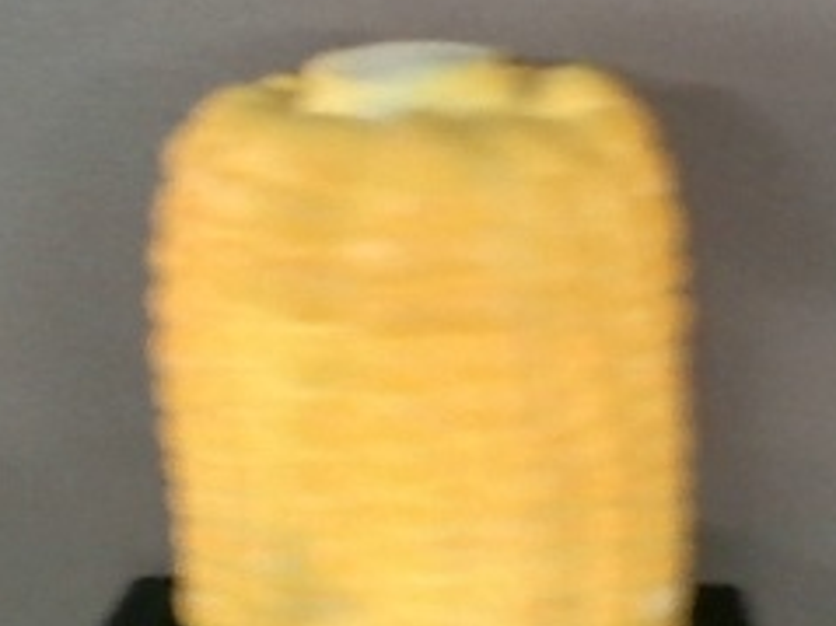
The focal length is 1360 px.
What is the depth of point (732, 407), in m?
0.16
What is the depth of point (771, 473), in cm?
15.8
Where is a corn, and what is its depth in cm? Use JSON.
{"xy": [421, 309], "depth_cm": 11.5}
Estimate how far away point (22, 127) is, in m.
0.16
